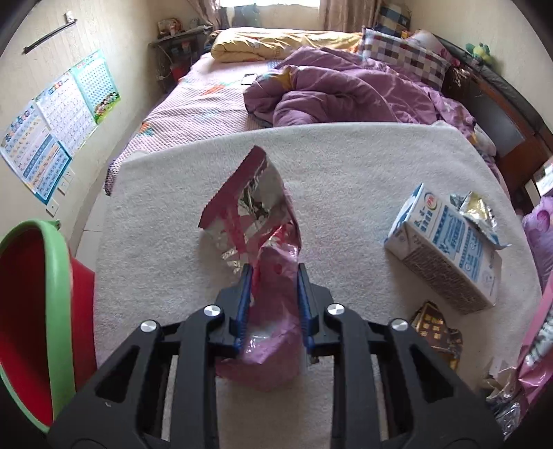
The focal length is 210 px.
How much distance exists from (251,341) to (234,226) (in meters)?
0.070

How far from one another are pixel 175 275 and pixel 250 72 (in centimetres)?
131.8

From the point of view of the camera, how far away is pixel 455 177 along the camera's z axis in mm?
191

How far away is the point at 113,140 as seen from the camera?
1.341 meters

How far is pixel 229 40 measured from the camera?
110.1 centimetres

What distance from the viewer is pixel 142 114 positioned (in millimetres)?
1690

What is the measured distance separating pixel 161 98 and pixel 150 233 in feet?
8.387

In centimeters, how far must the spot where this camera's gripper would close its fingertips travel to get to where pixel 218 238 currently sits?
4.3

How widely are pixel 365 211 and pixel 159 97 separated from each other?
2686 millimetres

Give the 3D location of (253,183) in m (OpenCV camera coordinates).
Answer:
(-0.013, -0.020, 0.129)

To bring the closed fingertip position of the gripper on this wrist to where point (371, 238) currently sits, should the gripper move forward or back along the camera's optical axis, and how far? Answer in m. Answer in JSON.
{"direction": "forward", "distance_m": 0.023}

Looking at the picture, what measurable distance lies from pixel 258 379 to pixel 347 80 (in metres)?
0.737

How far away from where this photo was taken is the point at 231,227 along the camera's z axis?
13.4 centimetres

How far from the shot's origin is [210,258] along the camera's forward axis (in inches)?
5.80

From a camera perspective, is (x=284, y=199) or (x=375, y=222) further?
(x=375, y=222)

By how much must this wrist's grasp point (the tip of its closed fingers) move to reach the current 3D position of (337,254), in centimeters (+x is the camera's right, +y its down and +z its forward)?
(4.6, -0.7, 1.8)

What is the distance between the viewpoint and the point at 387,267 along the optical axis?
5.56 inches

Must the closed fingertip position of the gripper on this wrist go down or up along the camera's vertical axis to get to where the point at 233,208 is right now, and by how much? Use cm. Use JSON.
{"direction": "up", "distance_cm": 4.0}

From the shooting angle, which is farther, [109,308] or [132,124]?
[132,124]

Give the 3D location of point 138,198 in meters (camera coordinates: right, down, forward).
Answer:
(-0.132, -0.018, 0.176)

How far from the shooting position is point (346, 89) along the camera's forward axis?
566 millimetres

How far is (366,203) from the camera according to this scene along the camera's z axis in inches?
6.73

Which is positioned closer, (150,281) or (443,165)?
(150,281)

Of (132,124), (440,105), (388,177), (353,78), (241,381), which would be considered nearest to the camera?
(241,381)

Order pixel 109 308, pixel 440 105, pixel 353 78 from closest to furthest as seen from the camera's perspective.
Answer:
pixel 109 308 → pixel 353 78 → pixel 440 105

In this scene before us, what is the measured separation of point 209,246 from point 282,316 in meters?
0.078

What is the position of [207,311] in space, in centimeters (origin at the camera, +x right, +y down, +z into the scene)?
(-2.7, 3.8, 7.6)
